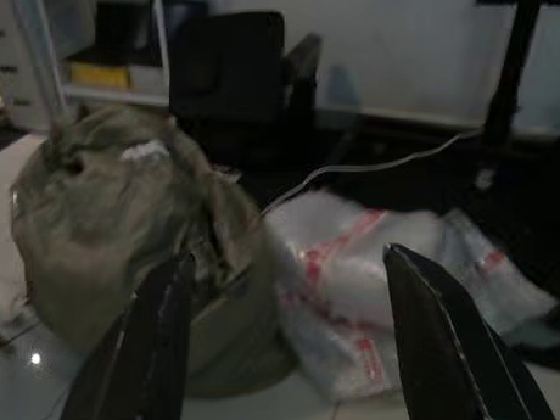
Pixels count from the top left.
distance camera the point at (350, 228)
107.4 centimeters.
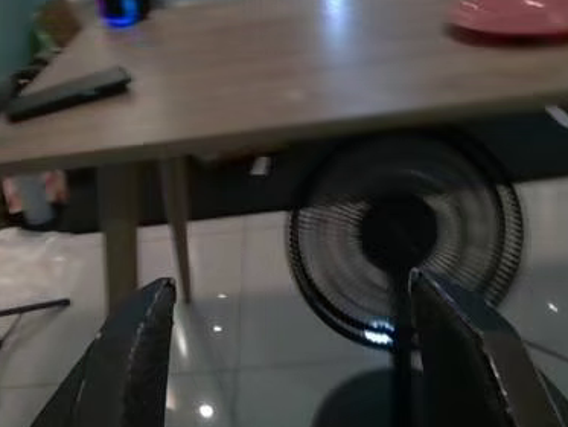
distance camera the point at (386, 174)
82.4 centimeters.
